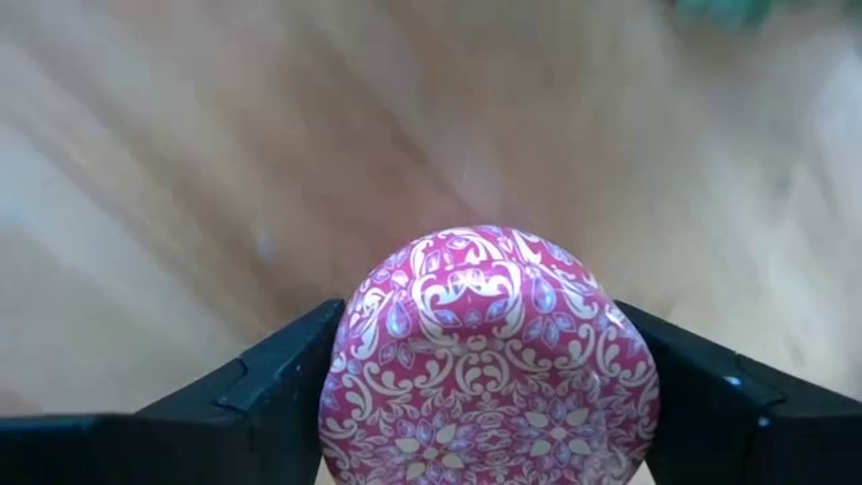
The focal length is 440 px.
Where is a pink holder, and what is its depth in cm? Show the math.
Location: (488, 357)
Edge pixels: (332, 355), (651, 355)
Apparent size = 651 − 332 = 319 px
True size ≈ 5.4 cm
Depth = focal length × true size ÷ apparent size = 440 × 5.4 ÷ 319 = 7.4 cm
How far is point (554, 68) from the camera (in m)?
0.100
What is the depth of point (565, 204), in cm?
11.4
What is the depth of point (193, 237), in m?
0.101
